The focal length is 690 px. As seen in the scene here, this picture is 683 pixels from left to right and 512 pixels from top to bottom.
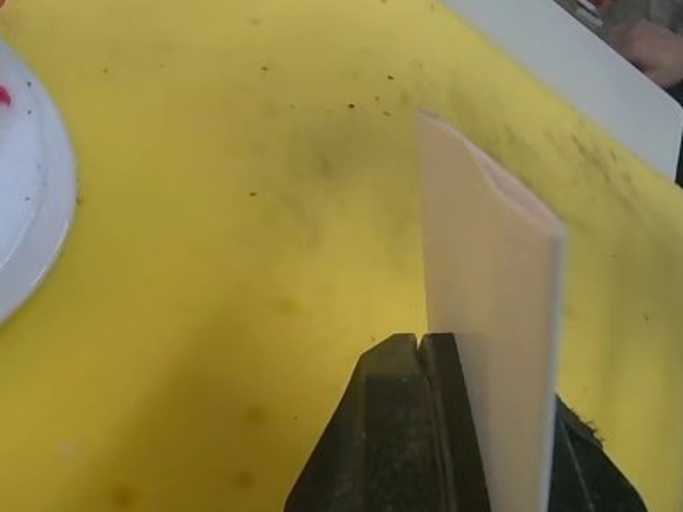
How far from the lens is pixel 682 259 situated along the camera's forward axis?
0.969ft

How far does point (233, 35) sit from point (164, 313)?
0.407ft

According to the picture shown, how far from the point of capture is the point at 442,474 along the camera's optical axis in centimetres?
6.3

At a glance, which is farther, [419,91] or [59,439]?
[419,91]

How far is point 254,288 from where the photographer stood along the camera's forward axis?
0.530 feet

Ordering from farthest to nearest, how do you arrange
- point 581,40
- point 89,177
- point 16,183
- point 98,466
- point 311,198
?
point 581,40
point 311,198
point 89,177
point 16,183
point 98,466

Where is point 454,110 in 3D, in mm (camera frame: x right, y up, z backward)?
(46, 59, -281)

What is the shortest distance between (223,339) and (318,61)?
137 mm

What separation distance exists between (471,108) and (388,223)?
107mm

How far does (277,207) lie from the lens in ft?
0.609

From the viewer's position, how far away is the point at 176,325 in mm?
143

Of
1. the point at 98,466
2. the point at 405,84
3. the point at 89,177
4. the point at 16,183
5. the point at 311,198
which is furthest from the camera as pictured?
the point at 405,84

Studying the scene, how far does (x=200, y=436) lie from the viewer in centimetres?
12.8

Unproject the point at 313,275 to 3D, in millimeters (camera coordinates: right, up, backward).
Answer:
(-7, -5, -175)

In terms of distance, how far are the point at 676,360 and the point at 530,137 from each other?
0.116 metres

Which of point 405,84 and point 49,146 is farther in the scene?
point 405,84

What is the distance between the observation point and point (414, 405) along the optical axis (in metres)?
0.070

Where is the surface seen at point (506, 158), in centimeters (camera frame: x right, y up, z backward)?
(6.7, 3.9, -27.6)

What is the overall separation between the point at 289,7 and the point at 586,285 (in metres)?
0.151

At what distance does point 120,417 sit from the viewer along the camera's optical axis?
12.4cm

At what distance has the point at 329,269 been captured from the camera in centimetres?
18.0

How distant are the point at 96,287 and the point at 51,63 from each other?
73 millimetres

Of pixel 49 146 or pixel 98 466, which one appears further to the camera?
pixel 49 146
